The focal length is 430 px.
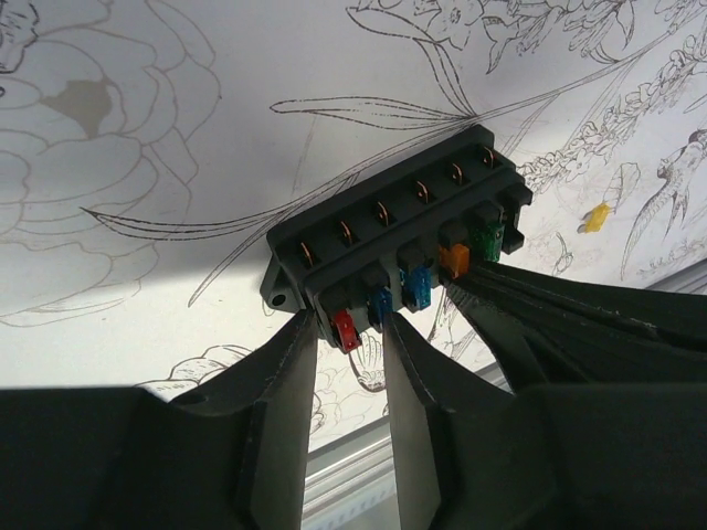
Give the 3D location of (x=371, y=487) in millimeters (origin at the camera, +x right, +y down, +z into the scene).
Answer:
(15, 190, 370)

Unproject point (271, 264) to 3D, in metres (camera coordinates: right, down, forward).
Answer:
(-0.029, -0.001, 0.154)

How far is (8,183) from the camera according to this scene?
0.098 m

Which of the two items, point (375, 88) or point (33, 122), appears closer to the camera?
point (33, 122)

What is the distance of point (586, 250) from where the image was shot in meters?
0.303

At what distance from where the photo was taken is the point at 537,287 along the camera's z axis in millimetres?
134

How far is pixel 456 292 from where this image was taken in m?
0.156

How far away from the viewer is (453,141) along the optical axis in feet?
0.529

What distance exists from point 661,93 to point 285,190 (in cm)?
21.4

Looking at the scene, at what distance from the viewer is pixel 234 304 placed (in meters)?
0.159

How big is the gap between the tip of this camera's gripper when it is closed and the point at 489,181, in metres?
0.074

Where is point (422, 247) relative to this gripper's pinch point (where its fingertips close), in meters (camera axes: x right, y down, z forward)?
(0.030, -0.024, 0.000)

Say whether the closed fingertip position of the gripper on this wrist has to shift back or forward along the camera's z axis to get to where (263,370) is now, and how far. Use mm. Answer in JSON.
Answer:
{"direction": "back", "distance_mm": 59}

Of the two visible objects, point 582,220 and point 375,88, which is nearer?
point 375,88

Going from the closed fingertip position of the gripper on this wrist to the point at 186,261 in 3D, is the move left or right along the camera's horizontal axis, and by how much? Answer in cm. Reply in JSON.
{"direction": "left", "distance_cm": 4.7}

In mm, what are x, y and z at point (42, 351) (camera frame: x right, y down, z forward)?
(-94, 26, 130)

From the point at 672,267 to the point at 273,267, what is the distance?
48.4cm

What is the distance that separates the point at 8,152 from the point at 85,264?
0.115 feet

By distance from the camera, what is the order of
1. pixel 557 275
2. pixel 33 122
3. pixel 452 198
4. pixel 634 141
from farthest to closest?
pixel 557 275
pixel 634 141
pixel 452 198
pixel 33 122

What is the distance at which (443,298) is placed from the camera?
0.239 metres

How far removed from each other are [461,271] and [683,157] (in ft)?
0.804

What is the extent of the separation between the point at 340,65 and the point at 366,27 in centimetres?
1.2

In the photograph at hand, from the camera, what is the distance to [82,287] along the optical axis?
124 mm

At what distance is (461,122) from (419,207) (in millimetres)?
39

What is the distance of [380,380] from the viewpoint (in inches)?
10.28

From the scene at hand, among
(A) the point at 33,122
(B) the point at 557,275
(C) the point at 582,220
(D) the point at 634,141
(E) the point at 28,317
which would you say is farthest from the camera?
(B) the point at 557,275

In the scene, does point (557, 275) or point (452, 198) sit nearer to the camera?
point (452, 198)
